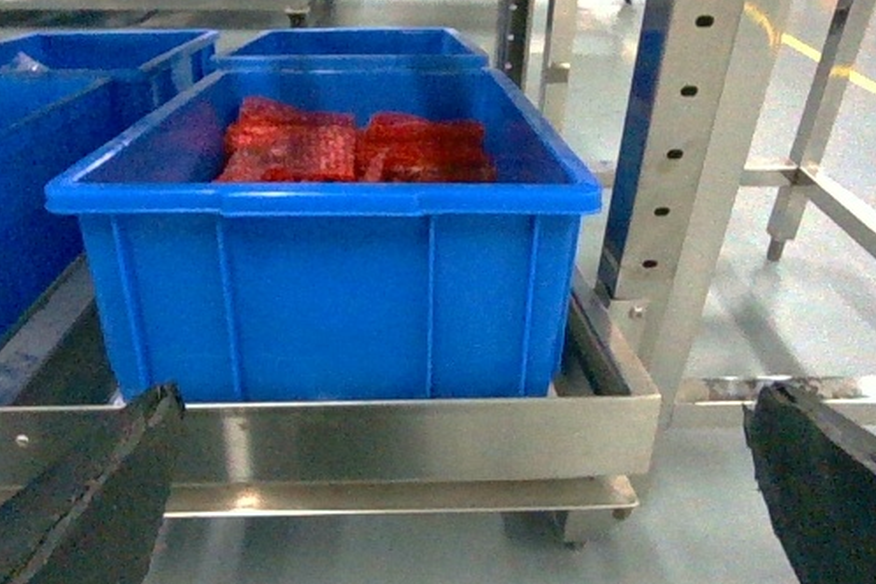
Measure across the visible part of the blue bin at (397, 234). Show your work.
True size ~ 31.7 cm
Opposite edges: (85, 238), (578, 233)
Size in pixels = sqrt((578 - 85)**2 + (238 - 233)**2) = 493 px
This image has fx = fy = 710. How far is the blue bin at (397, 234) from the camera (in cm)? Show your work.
Depth = focal length * true size / size in pixels = 710 * 31.7 / 493 = 45.7 cm
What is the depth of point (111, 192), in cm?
42.7
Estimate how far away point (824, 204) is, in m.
1.189
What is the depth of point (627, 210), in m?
0.569
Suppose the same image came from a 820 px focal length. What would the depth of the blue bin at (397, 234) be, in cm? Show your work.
Depth = focal length * true size / size in pixels = 820 * 31.7 / 493 = 52.7 cm
